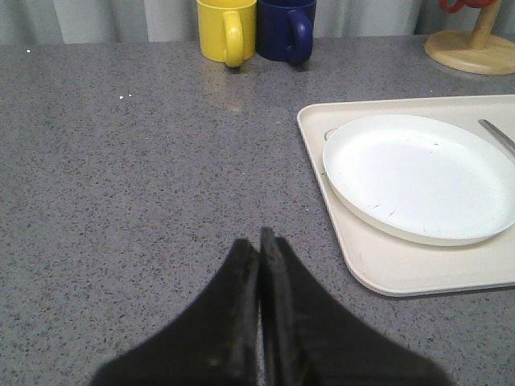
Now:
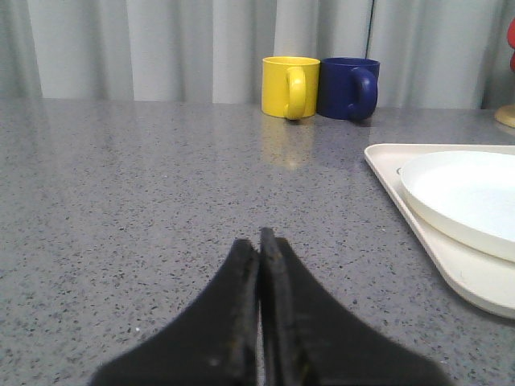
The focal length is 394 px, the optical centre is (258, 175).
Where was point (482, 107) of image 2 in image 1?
[416, 31]
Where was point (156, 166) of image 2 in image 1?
[102, 147]
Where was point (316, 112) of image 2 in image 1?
[256, 52]
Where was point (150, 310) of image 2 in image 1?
[119, 319]
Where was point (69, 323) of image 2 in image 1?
[56, 339]
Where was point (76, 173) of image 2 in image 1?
[25, 164]
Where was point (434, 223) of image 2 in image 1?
[346, 203]
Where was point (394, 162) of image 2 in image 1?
[324, 123]
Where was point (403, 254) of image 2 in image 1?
[319, 235]
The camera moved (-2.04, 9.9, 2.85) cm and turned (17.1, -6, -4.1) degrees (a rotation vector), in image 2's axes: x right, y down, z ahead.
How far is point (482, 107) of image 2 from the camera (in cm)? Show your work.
Match in image 1: (416, 31)
Lens distortion: small
With the camera's turn undone = (416, 31) rotated by (-17.1, 6, 4.1) degrees = (461, 164)
Disparity in y = 164 - 107 = 57 px
Pixels from centre = 164 - 175 = -11 px
Depth = (focal length * move down - pixels from centre * move ahead) / disparity = (394 * 9.9 - (-11) * 2.85) / 57 = (3900.6 - (-31.35)) / 57 = 3931.95 / 57 = 69.0 cm
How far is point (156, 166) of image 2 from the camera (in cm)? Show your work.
Match in image 1: (102, 147)
Lens distortion: small
With the camera's turn undone = (102, 147) rotated by (-17.1, 6, 4.1) degrees = (144, 255)
Disparity in y = 255 - 166 = 89 px
Pixels from centre = 255 - 175 = 80 px
Depth = (focal length * move down - pixels from centre * move ahead) / disparity = (394 * 9.9 - 80 * 2.85) / 89 = (3900.6 - 228) / 89 = 3672.6 / 89 = 41.3 cm
